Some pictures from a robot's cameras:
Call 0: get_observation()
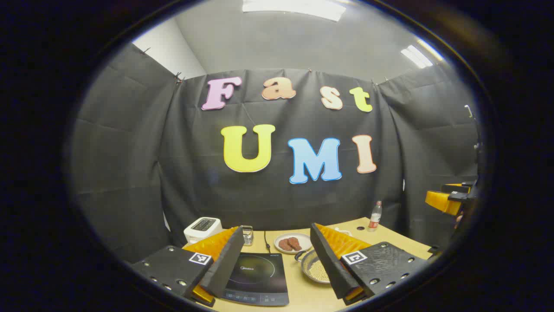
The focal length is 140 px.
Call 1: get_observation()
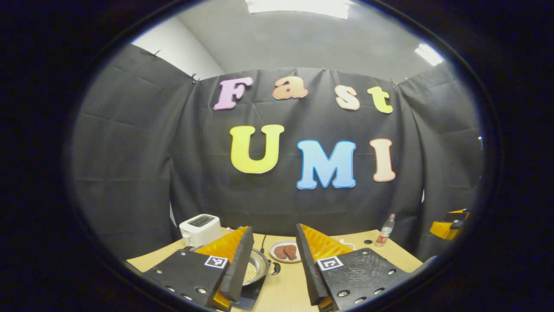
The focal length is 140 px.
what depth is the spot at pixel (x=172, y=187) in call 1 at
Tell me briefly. About 87.9 cm from the camera.
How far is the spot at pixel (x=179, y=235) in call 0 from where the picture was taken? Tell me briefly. 77.6 cm or so.
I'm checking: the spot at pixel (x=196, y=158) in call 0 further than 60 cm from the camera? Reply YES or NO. YES
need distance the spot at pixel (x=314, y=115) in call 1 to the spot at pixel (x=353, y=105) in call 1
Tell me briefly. Straight line: 32.7 cm.
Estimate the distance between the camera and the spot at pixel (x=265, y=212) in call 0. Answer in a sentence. It's roughly 85.1 cm from the lens.
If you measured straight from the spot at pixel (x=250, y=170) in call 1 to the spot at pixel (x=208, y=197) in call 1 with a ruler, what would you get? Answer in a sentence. My estimate is 38.9 cm.
